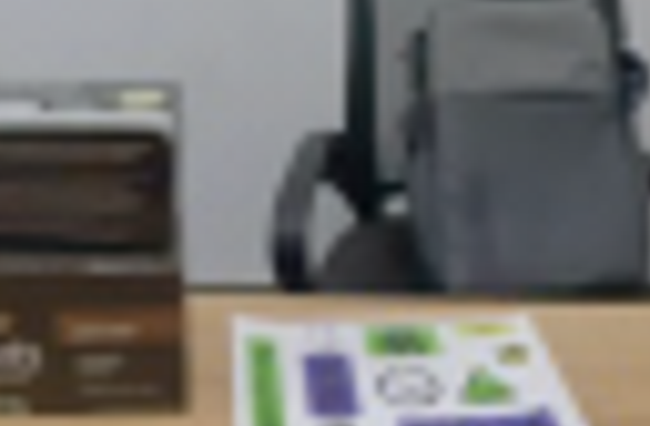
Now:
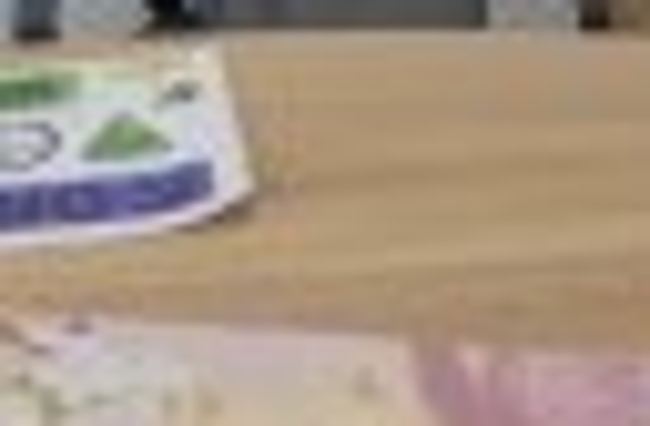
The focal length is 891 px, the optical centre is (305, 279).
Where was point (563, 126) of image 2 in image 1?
out of view
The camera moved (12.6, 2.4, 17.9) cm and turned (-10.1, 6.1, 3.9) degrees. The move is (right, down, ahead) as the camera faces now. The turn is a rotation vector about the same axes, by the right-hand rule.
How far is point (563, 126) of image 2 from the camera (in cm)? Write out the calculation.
In image 1: out of view, so can't triangulate
Depth by eye ≈ 38.5 cm
